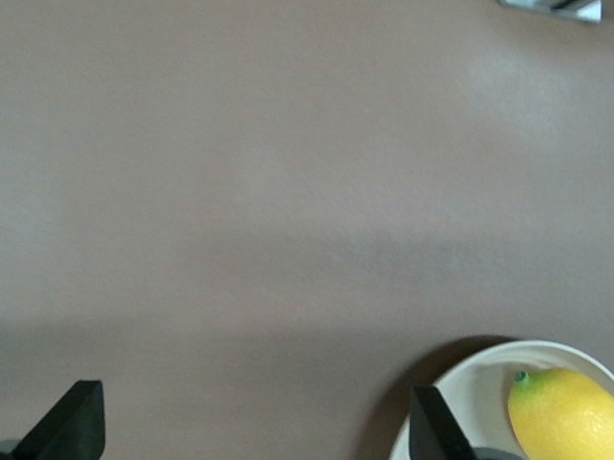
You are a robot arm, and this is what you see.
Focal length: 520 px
Input: From this vantage point, how far off is the spot at (496, 346) (centimetres)? Roughly is fine.
Output: 33
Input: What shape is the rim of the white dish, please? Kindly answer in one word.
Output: Round
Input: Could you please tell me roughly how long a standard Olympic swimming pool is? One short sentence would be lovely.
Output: A standard Olympic swimming pool is 50 metres long.
Input: depth of the spot at (440, 176)
I need it in centimetres. Roughly is fine.
Output: 35
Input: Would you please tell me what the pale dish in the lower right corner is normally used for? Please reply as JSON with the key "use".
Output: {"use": "holding or serving food"}
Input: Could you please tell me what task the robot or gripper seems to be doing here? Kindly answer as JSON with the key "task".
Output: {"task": "handling a piece of fruit, either placing it in a dish or picking it up"}
Input: Range to the lemon at (574, 428) (centimetres)? Roughly is fine.
Output: 30
